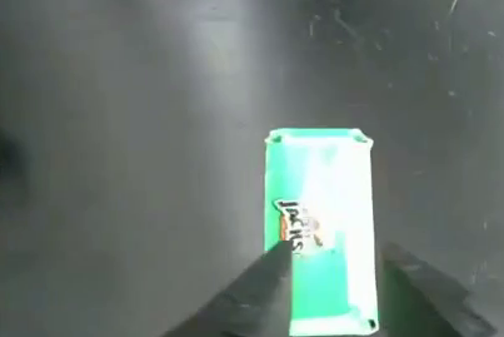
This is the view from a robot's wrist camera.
the green box at (317, 212) long side:
7.4 cm.
camera depth of the green box at (317, 212):
14.3 cm.
the green box at (317, 212) - width:
3.8 cm.
